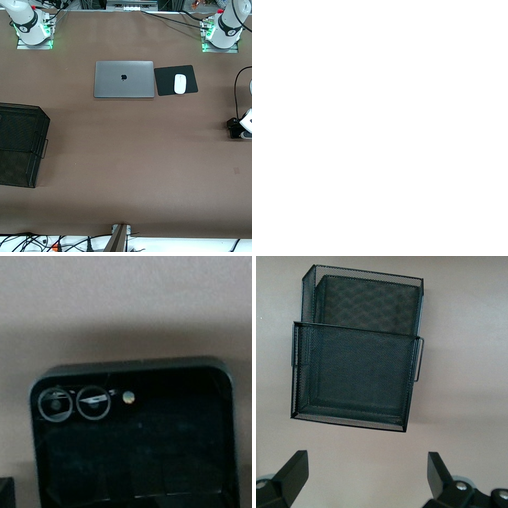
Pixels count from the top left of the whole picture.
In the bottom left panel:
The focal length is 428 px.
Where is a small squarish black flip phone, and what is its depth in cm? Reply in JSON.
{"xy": [137, 483], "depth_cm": 14.2}
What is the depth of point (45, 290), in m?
0.154
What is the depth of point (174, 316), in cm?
15.4
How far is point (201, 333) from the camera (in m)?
0.155
